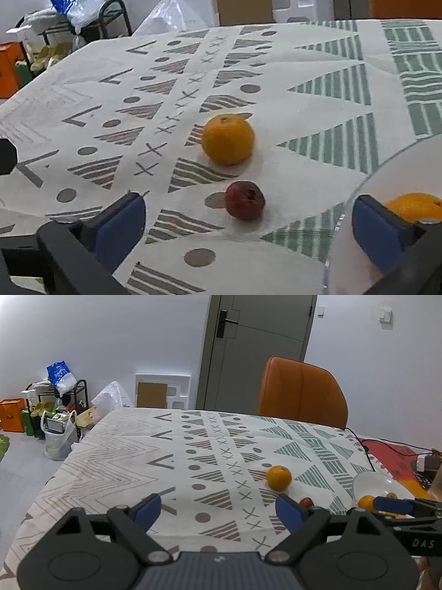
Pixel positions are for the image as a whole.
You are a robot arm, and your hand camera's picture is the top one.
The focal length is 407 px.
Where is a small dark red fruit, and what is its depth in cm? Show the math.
Pixel: (244, 200)
Edge pixels: (224, 195), (264, 207)
Size in pixels = sqrt((264 - 224)**2 + (207 - 195)**2) = 42 px
Real size ~ 2.5 cm
Depth = focal length * real size / size in pixels = 407 * 2.5 / 42 = 24.2 cm
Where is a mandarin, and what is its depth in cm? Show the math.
Pixel: (227, 138)
Edge pixels: (200, 140), (255, 140)
Size in pixels = 255 - 200 = 55 px
Real size ~ 3.9 cm
Depth = focal length * real size / size in pixels = 407 * 3.9 / 55 = 28.9 cm
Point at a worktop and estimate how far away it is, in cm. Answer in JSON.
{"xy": [345, 79], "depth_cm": 36.2}
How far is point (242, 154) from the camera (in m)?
0.286
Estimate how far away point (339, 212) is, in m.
0.233
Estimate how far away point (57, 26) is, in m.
1.896
